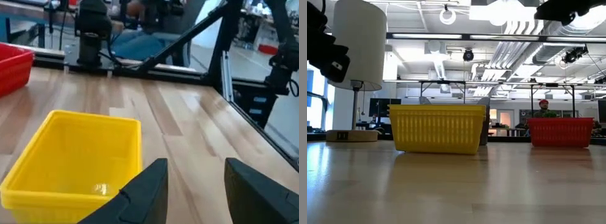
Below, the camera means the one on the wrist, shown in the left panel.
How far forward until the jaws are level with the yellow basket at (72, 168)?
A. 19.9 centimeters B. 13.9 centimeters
A
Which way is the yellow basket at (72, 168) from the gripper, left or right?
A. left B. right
A
